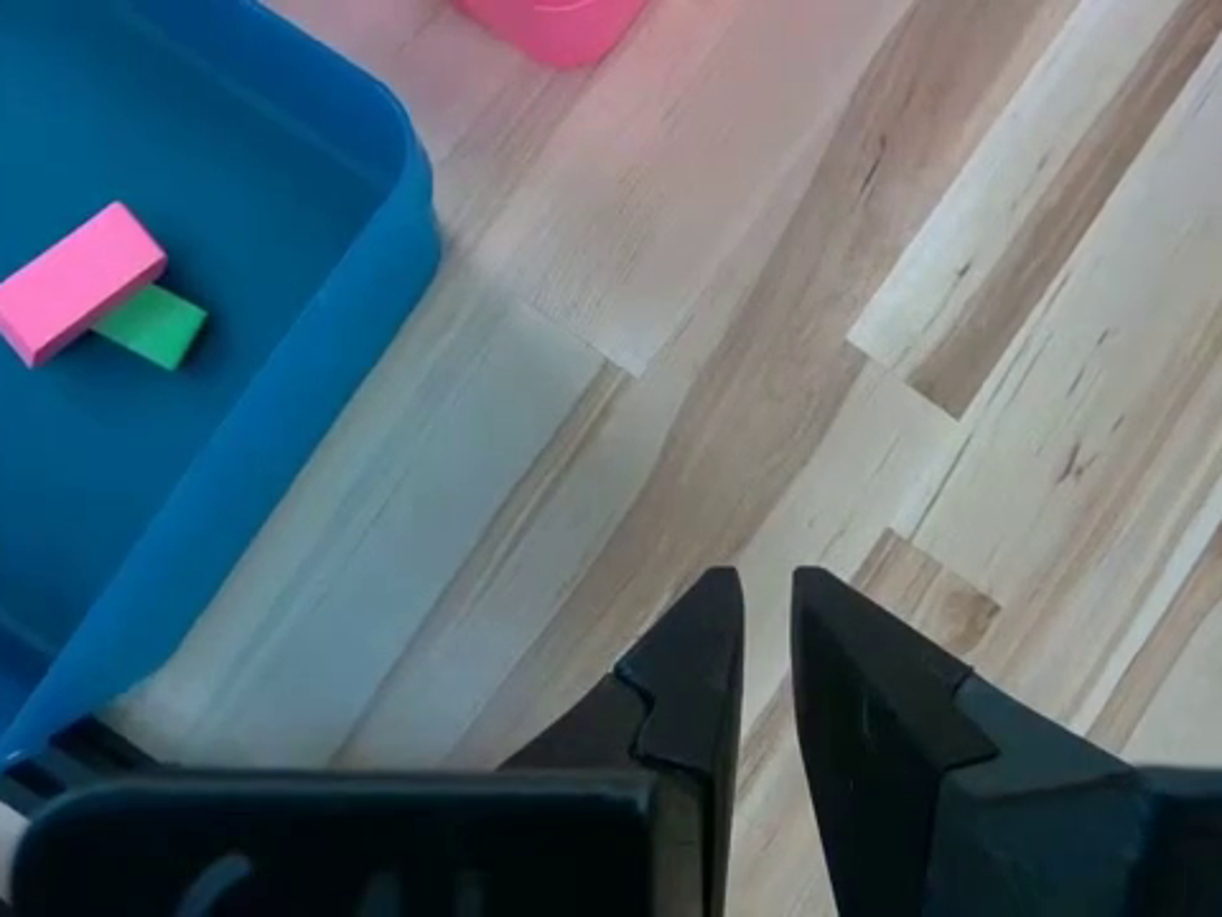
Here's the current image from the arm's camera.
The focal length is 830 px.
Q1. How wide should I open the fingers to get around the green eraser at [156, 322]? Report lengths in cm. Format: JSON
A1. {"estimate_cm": 2.2}

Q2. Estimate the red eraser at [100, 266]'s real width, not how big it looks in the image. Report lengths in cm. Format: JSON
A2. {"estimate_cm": 2.2}

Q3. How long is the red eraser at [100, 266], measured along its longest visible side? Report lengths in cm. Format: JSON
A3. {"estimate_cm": 4.6}

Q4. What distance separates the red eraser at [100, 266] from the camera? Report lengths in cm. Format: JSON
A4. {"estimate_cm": 22.6}

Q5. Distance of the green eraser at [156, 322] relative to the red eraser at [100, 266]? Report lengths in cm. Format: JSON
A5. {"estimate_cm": 1.9}

